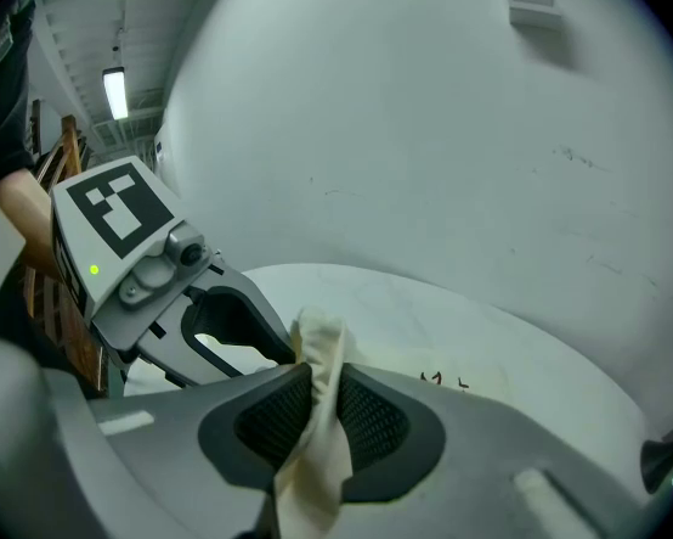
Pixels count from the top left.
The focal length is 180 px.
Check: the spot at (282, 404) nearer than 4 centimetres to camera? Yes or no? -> no
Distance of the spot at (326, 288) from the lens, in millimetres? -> approx. 402 millimetres
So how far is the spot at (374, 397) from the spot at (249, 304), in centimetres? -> approx. 12.1 centimetres
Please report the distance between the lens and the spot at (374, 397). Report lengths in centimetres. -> approx. 7.0 centimetres
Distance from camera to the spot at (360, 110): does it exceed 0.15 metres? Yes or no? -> yes
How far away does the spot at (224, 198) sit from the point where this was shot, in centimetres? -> approx. 95.6 centimetres
